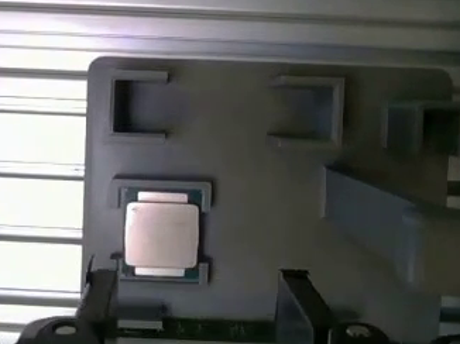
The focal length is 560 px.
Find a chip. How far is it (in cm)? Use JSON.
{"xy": [162, 234], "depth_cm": 31.9}
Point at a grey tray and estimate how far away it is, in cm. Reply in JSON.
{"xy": [244, 198], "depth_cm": 33.3}
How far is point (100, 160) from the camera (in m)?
0.33
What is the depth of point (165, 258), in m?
0.32
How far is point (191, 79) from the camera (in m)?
0.33
